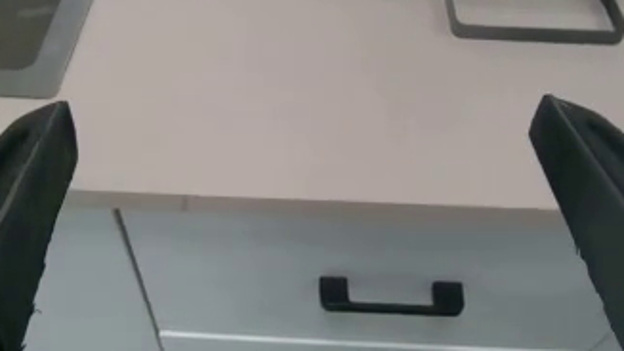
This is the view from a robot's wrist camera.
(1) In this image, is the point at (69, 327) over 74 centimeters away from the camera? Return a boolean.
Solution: False
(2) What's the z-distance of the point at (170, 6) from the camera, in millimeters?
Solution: 442 millimeters.
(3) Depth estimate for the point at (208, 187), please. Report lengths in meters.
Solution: 0.35 meters.
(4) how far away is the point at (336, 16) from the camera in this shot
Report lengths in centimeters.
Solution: 44 centimeters.
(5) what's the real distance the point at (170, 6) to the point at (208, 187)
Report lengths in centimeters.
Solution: 16 centimeters.
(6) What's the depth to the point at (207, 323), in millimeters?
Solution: 531 millimeters.
